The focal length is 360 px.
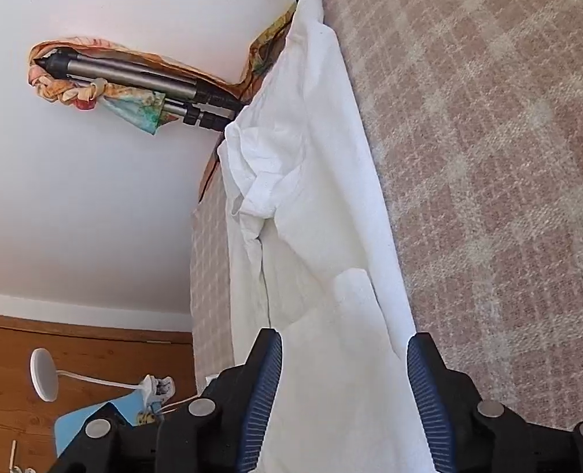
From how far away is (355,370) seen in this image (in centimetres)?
17.7

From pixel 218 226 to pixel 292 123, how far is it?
257mm

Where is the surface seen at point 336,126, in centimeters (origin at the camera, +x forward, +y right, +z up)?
(21.8, 2.7, 7.0)

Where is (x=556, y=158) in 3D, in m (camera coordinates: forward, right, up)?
(0.099, 0.092, 0.029)

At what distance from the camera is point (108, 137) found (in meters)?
0.579

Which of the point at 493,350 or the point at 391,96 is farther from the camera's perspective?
the point at 391,96

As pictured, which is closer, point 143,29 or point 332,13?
point 332,13

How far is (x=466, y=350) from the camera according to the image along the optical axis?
0.125m

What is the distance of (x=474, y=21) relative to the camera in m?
0.134

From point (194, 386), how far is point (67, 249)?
0.936m

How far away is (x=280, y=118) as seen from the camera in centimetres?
30.4

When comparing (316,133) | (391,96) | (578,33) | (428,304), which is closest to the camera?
(578,33)

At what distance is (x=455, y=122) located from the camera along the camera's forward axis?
14.4 cm

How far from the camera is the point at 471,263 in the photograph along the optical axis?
0.130 m

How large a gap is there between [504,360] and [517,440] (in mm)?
63

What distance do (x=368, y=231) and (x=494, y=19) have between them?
12.4cm

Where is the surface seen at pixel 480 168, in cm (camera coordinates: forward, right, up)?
(12.9, 7.7, 2.9)

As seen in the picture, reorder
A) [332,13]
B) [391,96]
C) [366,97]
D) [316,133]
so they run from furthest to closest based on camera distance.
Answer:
[332,13] → [316,133] → [366,97] → [391,96]

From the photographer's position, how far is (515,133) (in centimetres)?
11.4

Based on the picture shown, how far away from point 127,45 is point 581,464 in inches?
22.25

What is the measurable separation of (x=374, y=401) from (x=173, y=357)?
5.606 feet

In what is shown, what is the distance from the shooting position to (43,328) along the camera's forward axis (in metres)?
1.414

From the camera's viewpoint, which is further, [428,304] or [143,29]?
[143,29]
